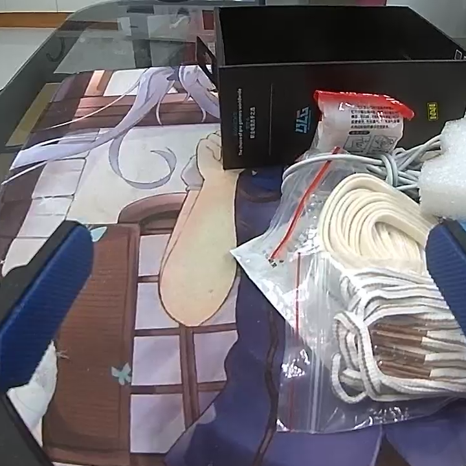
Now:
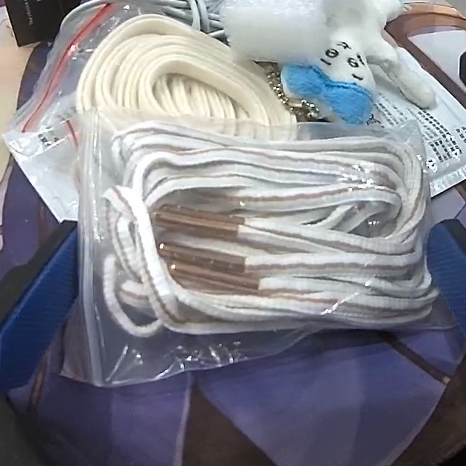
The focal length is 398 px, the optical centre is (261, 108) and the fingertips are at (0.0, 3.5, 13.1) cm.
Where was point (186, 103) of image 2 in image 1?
[389, 246]
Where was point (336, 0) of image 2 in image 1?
out of view
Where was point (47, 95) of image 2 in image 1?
[288, 233]
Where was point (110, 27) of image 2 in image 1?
[333, 182]
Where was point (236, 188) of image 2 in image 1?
[422, 314]
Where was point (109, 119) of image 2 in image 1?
[339, 261]
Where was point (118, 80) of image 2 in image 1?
[344, 229]
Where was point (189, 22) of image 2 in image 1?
[384, 177]
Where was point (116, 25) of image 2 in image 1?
[338, 181]
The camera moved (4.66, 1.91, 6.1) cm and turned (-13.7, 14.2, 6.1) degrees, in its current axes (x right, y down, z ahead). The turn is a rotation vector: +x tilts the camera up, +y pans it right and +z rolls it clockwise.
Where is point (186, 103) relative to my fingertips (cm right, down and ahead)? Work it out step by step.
In image 1: (389, 246)
Lens distortion: too large to triangulate
Depth by eye ≈ 13.5 cm
Right of the camera = (x − centre x) × depth / focal length = (186 − 261) × 13.5 / 398 = -2.5 cm
Down from the camera = (y − centre y) × depth / focal length = (103 − 108) × 13.5 / 398 = -0.2 cm
Offset = (right, down, depth) − fingertips = (-2.5, -0.2, 13.5) − (0.0, 3.5, 13.1) = (-2.5, -3.7, 0.4) cm
Is that point where the fingertips would close? no
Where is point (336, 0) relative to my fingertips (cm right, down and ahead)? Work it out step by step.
In image 1: out of view, so can't triangulate
Depth by eye ≈ 16.0 cm
Right of the camera ≈ 3.2 cm
Down from the camera ≈ -4.5 cm
Offset = (right, down, depth) − fingertips = (3.2, -4.5, 16.0) − (0.0, 3.5, 13.1) = (3.2, -8.0, 2.9) cm
Is that point where the fingertips would close? no
